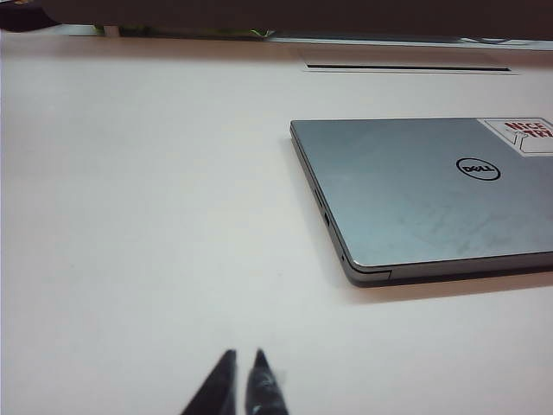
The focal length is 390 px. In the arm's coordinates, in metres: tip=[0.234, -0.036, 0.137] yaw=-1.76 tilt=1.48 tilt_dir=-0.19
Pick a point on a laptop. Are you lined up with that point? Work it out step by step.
Laptop: at (433, 199)
Where the gripper would land if it went straight down: below the picture
Error right in the picture: about 0.137 m
Error up in the picture: about 0.226 m
Picture right, in the arm's axes = (cos(yaw), sin(yaw)) = (cos(-1.76), sin(-1.76)) = (-0.188, -0.982)
Picture up, in the arm's axes = (-sin(yaw), cos(yaw)) = (0.982, -0.188)
Move = error right * picture right + error up * picture up = 0.137 * (-0.188, -0.982) + 0.226 * (0.982, -0.188) = (0.196, -0.177) m
Goal = tip + move = (0.234, -0.036) + (0.196, -0.177) = (0.430, -0.213) m
Distance to move = sqrt(0.196^2 + (-0.177)^2) = 0.264 m
Lined up (within 0.02 m)? 0.264 >= 0.02, so no
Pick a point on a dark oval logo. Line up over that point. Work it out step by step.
Dark oval logo: at (479, 169)
Where the gripper would land if it went straight down: below the picture
Error right in the picture: about 0.197 m
Error up in the picture: about 0.282 m
Picture right, in the arm's axes = (cos(yaw), sin(yaw)) = (cos(-1.76), sin(-1.76)) = (-0.188, -0.982)
Picture up, in the arm's axes = (-sin(yaw), cos(yaw)) = (0.982, -0.188)
Move = error right * picture right + error up * picture up = 0.197 * (-0.188, -0.982) + 0.282 * (0.982, -0.188) = (0.240, -0.246) m
Goal = tip + move = (0.234, -0.036) + (0.240, -0.246) = (0.474, -0.282) m
Distance to move = sqrt(0.240^2 + (-0.246)^2) = 0.344 m
Lined up before moving (within 0.02 m)? 0.344 >= 0.02, so no
